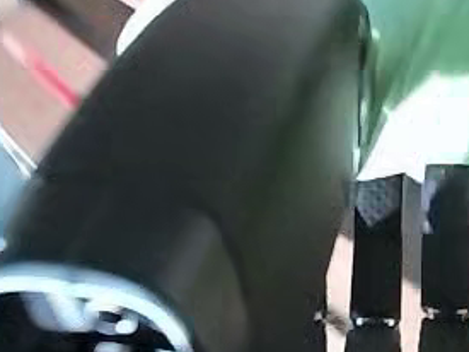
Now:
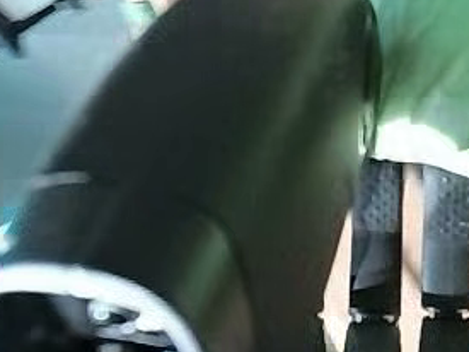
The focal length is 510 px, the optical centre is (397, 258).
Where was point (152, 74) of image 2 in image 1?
on the gripper
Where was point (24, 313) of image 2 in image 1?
on the gripper
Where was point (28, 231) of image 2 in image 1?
on the gripper
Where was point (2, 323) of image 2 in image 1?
on the gripper
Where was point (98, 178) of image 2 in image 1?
on the gripper
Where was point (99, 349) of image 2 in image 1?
on the gripper
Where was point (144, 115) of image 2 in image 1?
on the gripper
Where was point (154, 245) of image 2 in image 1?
on the gripper
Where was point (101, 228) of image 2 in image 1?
on the gripper
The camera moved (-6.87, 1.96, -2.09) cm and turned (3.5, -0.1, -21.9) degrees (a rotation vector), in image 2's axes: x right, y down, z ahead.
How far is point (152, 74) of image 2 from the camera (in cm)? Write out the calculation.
In image 1: it moves with the camera, so can't triangulate
Estimated depth ≈ 5.9 cm
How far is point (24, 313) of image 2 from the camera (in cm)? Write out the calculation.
In image 1: it moves with the camera, so can't triangulate
Estimated depth ≈ 5.2 cm
